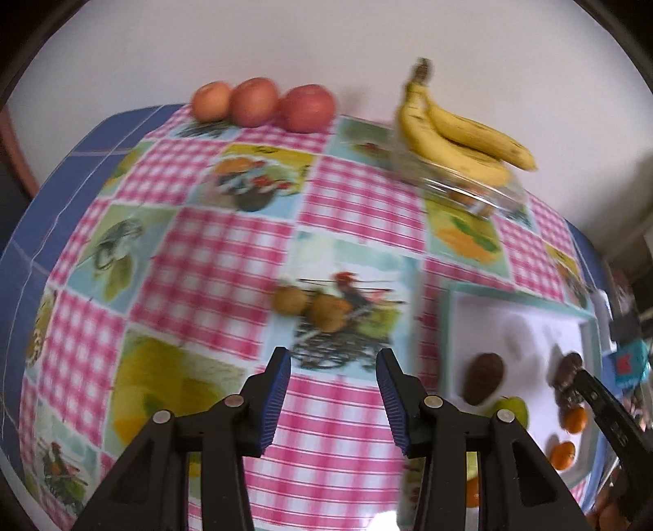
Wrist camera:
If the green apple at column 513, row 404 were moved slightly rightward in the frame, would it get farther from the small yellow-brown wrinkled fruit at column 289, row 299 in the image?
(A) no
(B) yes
B
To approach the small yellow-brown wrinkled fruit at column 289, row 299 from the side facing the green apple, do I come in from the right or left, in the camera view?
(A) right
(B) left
A
